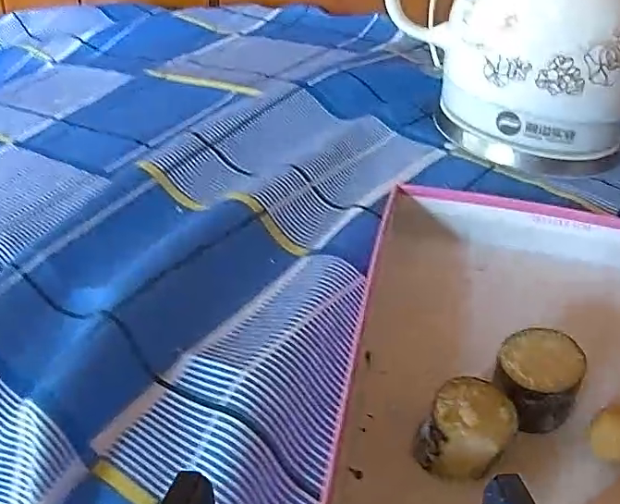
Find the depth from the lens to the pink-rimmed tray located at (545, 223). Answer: That's 293 mm.
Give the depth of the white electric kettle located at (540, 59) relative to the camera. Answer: That's 339 mm.
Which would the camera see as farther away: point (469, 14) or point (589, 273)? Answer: I'd go with point (469, 14).
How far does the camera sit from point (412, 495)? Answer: Roughly 189 mm.
